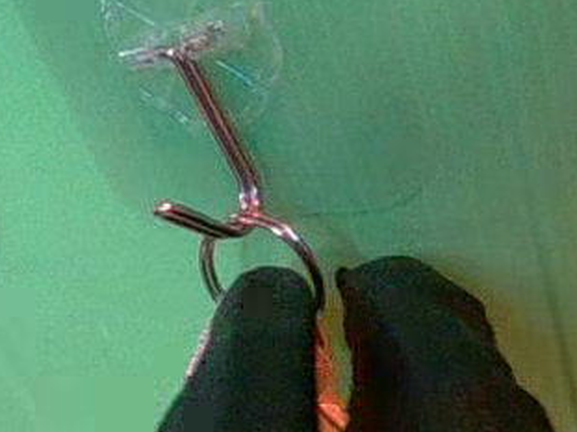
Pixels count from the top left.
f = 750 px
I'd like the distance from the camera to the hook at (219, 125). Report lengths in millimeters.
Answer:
99 mm, roughly.
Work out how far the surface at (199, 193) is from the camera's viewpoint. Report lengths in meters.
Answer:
Roughly 0.111 m.
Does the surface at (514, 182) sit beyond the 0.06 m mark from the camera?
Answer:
Yes
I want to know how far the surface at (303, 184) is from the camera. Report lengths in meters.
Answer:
0.102 m.
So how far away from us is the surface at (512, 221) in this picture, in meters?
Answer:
0.092 m, roughly.
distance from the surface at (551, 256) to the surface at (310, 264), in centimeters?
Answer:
I'd say 3.3 cm.
